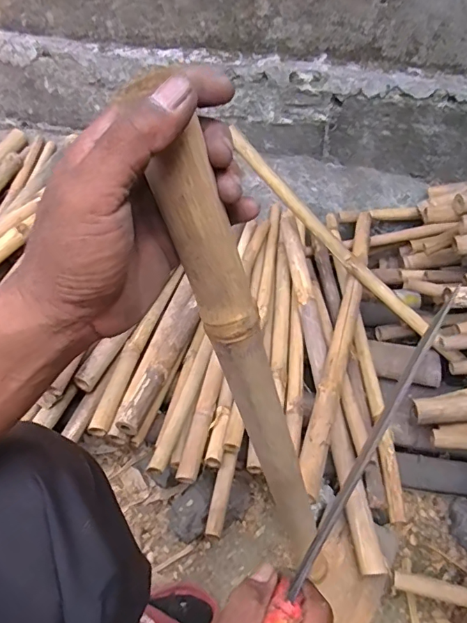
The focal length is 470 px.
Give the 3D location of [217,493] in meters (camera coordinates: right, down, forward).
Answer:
(-0.022, 0.257, 0.663)

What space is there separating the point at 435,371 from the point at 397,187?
45.3cm

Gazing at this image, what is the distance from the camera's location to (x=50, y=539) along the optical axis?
1.087 ft

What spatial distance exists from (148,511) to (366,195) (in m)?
0.789

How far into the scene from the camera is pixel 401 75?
0.940m

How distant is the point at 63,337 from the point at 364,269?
0.708 metres

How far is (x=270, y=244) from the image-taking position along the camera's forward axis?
995 millimetres

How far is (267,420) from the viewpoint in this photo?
0.376 meters

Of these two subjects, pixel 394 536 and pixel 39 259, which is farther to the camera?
pixel 394 536

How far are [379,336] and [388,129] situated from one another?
45.9 centimetres

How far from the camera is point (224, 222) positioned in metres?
0.264

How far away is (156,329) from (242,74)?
0.585 metres

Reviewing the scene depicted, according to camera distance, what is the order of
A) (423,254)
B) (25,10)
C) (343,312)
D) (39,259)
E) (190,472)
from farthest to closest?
(25,10) → (423,254) → (343,312) → (190,472) → (39,259)

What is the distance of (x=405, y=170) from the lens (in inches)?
41.33

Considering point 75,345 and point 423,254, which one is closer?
point 75,345

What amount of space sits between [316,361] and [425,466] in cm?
23.3

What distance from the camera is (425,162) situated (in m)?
1.026

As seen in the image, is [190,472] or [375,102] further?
[375,102]

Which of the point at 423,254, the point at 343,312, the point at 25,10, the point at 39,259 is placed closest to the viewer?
the point at 39,259

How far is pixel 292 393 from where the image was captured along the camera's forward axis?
2.483 ft

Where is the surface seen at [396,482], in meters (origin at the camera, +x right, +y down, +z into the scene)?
(0.231, 0.242, 0.664)

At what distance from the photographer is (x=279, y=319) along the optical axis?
85.9 centimetres

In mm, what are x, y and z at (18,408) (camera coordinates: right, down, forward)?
(-123, 55, 267)
